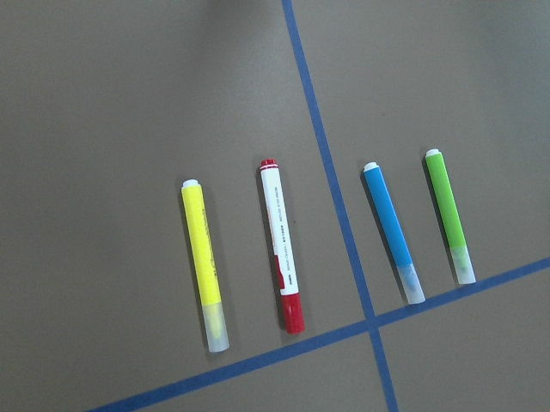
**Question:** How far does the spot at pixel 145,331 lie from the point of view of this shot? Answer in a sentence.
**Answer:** The distance from the camera to the spot at pixel 145,331 is 28.6 cm.

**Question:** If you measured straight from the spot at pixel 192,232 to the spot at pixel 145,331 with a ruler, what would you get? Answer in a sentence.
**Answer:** The vector from the spot at pixel 192,232 to the spot at pixel 145,331 has a length of 7.8 cm.

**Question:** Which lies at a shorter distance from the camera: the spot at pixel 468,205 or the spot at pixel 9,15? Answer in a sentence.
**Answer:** From the camera's viewpoint, the closer of the spot at pixel 468,205 and the spot at pixel 9,15 is the spot at pixel 9,15.

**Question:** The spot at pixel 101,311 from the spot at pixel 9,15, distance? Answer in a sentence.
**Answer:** Going straight from the spot at pixel 101,311 to the spot at pixel 9,15 covers 22.7 cm.

